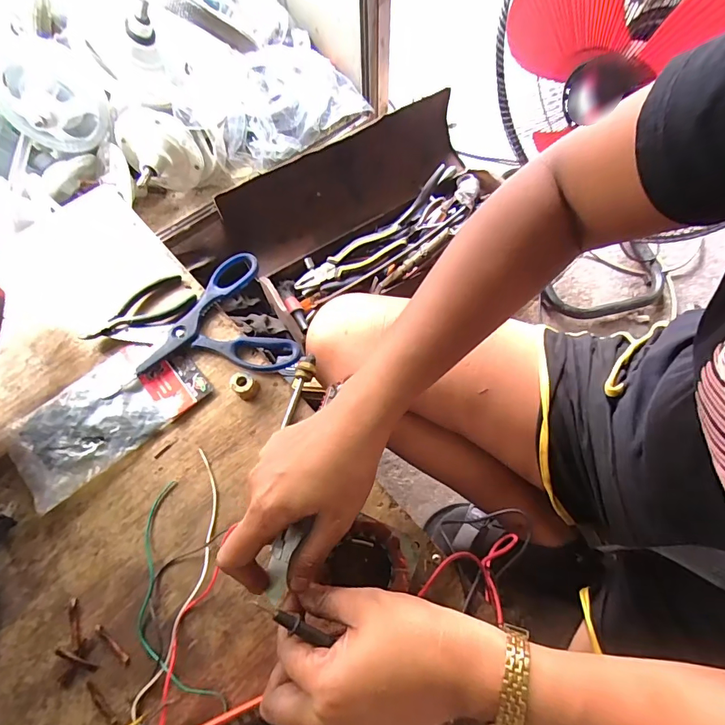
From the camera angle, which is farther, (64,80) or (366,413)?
(64,80)

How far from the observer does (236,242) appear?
2.367 ft

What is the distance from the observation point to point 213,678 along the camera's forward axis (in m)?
0.316

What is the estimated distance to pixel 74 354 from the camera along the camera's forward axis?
42.6 cm

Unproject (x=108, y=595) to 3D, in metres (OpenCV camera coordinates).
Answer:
(-0.205, 0.188, 0.341)

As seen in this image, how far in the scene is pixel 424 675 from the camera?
0.226 m

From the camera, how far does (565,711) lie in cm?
21.5

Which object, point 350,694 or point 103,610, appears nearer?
point 350,694

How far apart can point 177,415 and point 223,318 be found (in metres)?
0.109

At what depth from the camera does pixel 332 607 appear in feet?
0.876

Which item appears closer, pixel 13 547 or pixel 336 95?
pixel 13 547

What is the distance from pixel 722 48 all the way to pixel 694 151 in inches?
1.70

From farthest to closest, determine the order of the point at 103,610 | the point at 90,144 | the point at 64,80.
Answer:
the point at 90,144 > the point at 64,80 > the point at 103,610

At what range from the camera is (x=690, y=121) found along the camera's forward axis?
20.8 centimetres

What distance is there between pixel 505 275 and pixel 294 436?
0.182m

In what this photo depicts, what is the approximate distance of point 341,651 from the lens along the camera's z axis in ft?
0.777

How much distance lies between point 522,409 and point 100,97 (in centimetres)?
73.3

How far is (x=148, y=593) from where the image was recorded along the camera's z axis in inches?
13.40

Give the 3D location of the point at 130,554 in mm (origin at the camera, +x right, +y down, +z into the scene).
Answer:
(-194, 160, 353)

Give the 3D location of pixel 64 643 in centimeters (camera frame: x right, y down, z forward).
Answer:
(-23.1, 21.8, 32.8)

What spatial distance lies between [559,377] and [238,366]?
1.065 feet

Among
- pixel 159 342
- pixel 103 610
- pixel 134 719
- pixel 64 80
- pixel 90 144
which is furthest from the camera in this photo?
pixel 90 144

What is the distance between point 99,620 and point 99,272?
374mm
